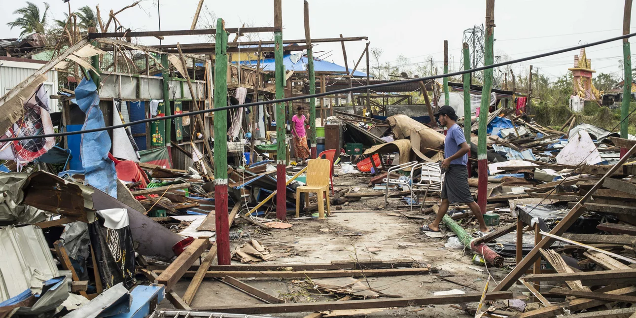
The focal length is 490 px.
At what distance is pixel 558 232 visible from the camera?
4.48 metres

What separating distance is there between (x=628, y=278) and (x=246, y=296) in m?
3.52

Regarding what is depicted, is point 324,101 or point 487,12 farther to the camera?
point 324,101

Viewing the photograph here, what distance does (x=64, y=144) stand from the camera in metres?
10.4

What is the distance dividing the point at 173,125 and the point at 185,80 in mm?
1790

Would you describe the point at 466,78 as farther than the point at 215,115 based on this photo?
Yes

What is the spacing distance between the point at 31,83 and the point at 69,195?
2665 mm

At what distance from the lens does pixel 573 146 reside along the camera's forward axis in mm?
13719

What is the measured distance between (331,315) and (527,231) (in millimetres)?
4055

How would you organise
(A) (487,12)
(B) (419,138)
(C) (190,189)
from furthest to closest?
(B) (419,138), (C) (190,189), (A) (487,12)

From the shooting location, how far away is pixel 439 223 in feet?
27.4

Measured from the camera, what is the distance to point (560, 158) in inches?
548

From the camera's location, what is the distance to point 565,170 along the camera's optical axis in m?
11.3

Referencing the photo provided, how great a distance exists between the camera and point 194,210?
885cm

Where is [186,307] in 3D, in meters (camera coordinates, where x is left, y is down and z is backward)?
(1.24, 1.39, -4.63)

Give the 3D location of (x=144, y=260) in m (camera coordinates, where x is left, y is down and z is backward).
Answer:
(2.05, 1.20, -5.85)

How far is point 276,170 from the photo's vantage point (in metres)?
9.17

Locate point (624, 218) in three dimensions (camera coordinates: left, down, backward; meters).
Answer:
(-3.10, 0.60, -4.98)

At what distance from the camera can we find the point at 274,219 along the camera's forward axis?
912cm

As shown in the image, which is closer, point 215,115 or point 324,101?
point 215,115

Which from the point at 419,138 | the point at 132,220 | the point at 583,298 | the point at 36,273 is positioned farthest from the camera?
the point at 419,138

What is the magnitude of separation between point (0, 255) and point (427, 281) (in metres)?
4.34

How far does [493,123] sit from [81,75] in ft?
51.7
